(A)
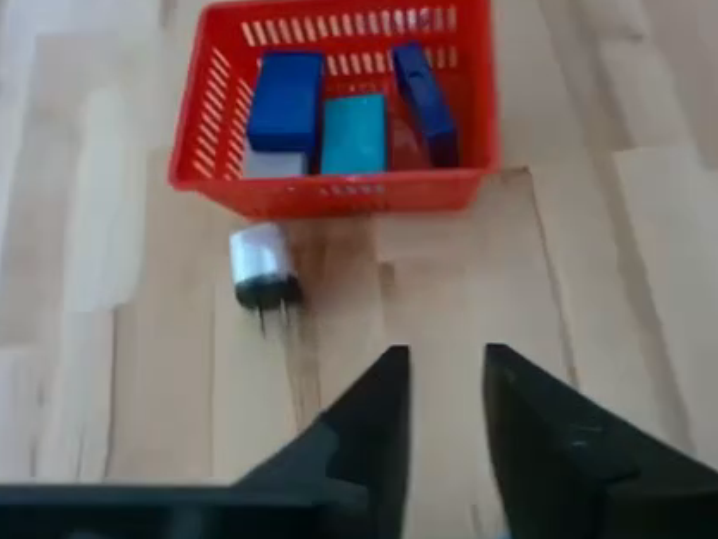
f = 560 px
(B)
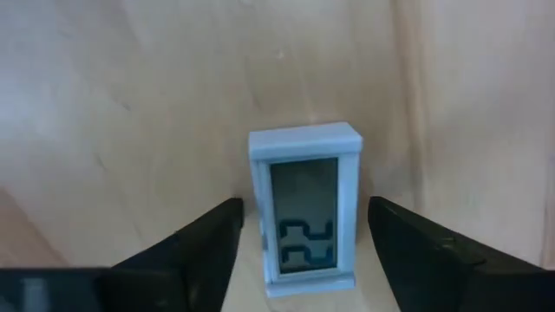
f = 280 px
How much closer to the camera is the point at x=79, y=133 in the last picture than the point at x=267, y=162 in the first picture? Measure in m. 0.211
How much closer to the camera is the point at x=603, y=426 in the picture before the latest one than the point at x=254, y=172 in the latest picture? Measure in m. 0.020
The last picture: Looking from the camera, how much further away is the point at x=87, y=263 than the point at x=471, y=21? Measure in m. 0.023
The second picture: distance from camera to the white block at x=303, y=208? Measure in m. 0.100
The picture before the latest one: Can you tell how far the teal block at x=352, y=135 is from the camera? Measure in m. 0.299
